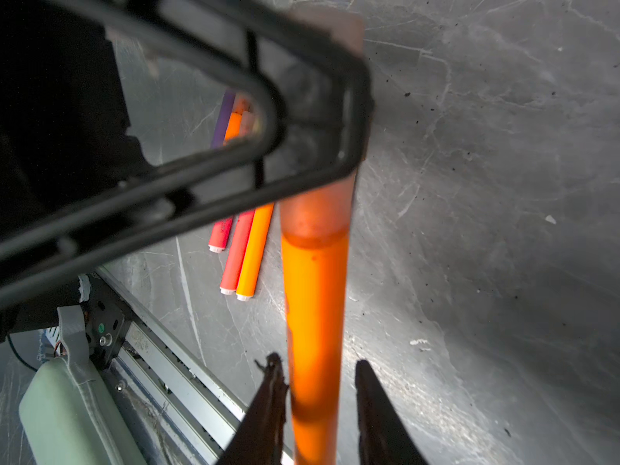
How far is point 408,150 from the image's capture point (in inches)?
7.94

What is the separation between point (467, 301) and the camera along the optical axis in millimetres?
176

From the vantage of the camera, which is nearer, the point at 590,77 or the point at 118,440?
the point at 590,77

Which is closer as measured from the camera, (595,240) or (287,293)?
(287,293)

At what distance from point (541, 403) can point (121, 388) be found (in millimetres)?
374

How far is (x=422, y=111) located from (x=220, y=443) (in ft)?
1.045

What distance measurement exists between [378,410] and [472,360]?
0.141 meters

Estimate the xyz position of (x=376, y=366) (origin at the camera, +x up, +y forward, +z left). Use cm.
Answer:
(-9.3, 19.6, -5.0)

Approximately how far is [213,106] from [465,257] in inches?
11.23

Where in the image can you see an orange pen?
(314, 305)

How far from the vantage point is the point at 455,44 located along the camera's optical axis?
19.5 cm

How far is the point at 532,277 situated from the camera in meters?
0.163

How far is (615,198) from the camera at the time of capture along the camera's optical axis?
0.490 feet

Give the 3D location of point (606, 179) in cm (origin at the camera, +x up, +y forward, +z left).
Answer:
(3.0, 15.2, -18.0)

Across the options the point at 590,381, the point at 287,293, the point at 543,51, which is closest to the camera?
the point at 287,293

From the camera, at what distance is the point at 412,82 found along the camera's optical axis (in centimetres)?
20.5

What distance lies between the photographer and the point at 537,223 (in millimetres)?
164

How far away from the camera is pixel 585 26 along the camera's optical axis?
6.40 inches
